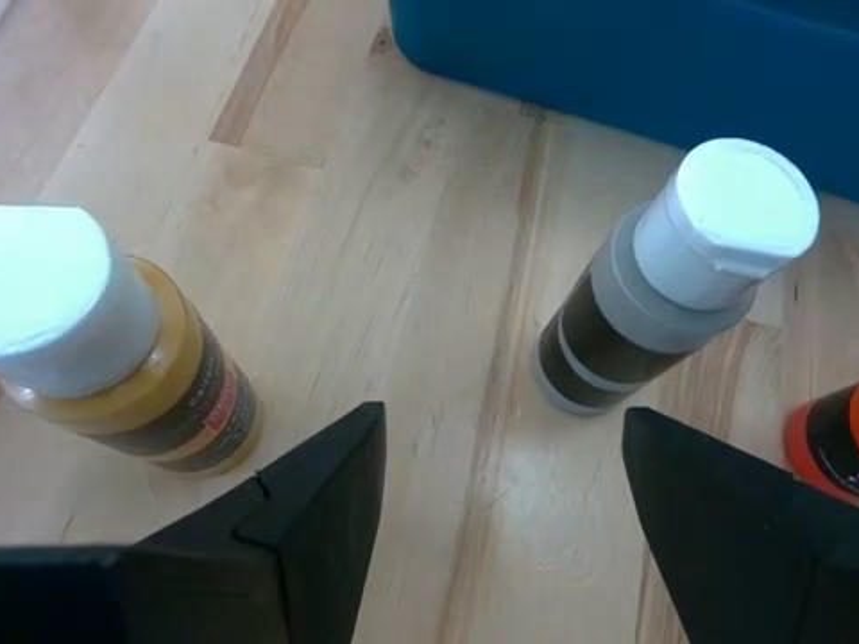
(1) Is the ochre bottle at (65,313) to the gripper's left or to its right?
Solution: left
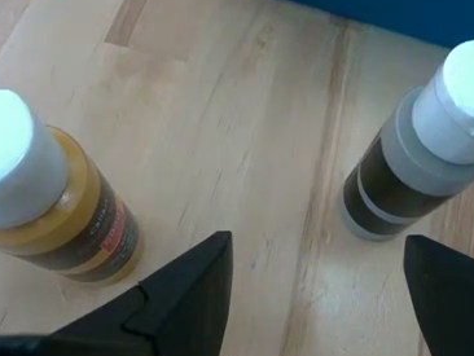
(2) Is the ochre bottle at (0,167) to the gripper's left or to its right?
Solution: left
